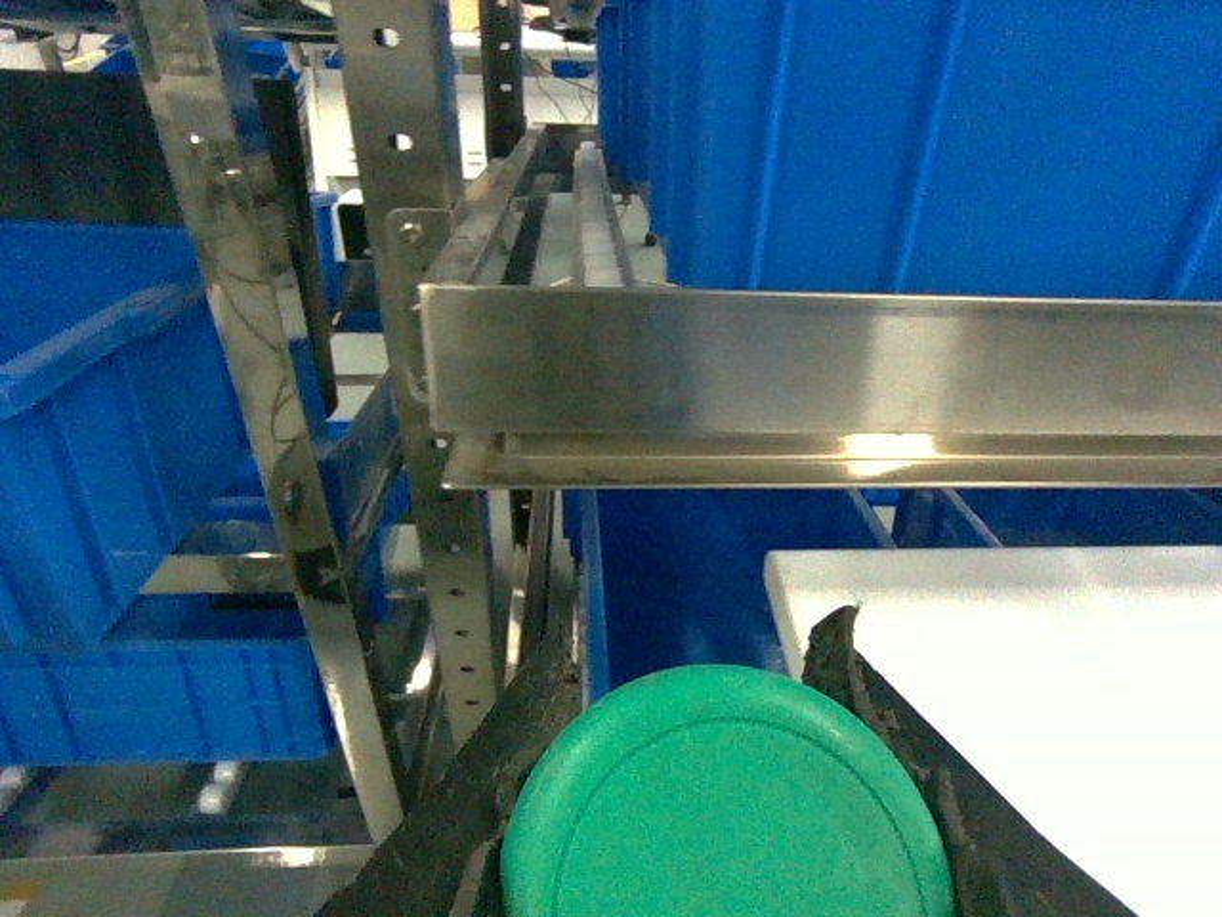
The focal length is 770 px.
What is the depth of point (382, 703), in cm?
68.3
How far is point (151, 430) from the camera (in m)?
0.483
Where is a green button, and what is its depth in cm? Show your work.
Pixel: (726, 805)
Edges: (522, 790), (917, 790)
Size in the image = 917 - 522 = 395 px
Actual size ≈ 3.5 cm
Distance from the camera = focal length * actual size / size in the image = 770 * 3.5 / 395 = 6.8 cm
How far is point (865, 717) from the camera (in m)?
0.075
